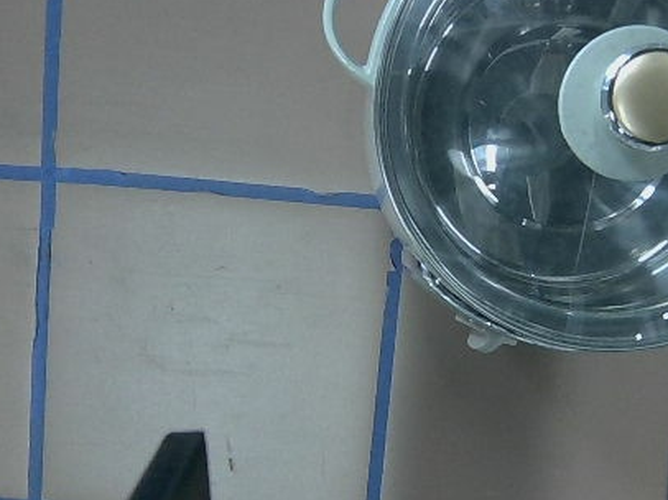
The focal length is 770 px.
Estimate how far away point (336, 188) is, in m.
0.516
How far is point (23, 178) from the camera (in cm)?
51.4
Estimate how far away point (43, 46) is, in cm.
50.3
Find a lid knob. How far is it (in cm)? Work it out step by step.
Position in the image: (658, 89)
Edge pixels: (657, 50), (657, 143)
Size in the image = 143 − 50 = 93 px
True size ≈ 3.8 cm
Depth = focal length × true size / size in the image = 770 × 3.8 / 93 = 31.5 cm
